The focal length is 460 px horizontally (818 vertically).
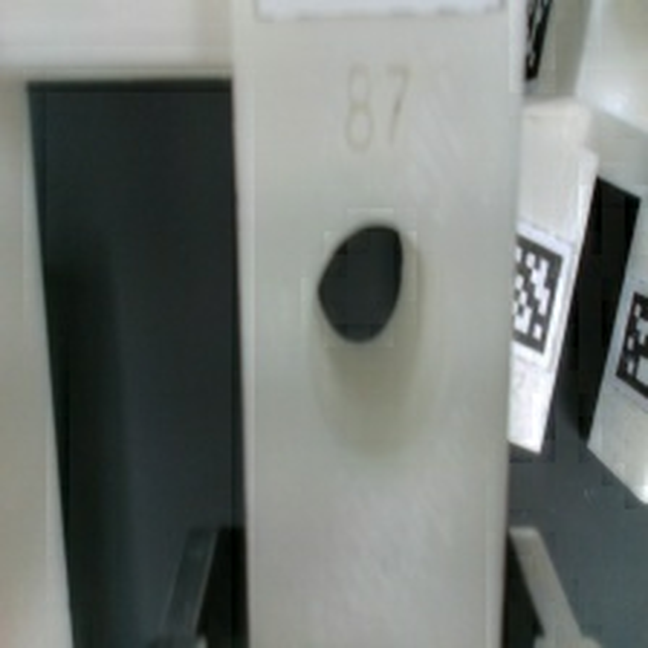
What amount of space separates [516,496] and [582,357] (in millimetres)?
43

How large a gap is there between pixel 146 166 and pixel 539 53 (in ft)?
0.47

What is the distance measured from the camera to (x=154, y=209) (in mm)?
183

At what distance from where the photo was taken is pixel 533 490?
0.20 m

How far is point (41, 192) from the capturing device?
0.597ft

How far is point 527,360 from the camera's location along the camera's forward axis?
161mm

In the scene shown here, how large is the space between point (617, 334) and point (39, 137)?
237mm

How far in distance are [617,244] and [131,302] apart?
199 millimetres

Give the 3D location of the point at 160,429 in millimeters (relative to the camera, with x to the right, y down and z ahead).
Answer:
(-71, 26, 193)

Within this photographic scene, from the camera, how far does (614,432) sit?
0.601 ft

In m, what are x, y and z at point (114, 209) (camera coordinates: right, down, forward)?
(-0.085, -0.024, 0.183)

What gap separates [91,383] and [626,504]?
0.754 feet

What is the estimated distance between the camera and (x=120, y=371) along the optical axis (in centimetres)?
19.0

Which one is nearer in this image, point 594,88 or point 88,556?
point 594,88

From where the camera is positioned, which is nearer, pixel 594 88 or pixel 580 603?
pixel 594 88

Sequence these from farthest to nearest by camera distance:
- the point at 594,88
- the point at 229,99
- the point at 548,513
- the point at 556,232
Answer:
1. the point at 548,513
2. the point at 229,99
3. the point at 556,232
4. the point at 594,88

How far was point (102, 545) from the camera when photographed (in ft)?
0.65

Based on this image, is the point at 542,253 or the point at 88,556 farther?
the point at 88,556

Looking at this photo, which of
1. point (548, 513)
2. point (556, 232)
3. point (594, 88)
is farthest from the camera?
point (548, 513)

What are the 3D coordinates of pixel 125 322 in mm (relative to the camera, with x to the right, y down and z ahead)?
(-83, 1, 187)

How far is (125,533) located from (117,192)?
8.2 cm

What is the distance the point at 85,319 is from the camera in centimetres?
18.7

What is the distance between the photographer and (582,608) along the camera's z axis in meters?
0.20
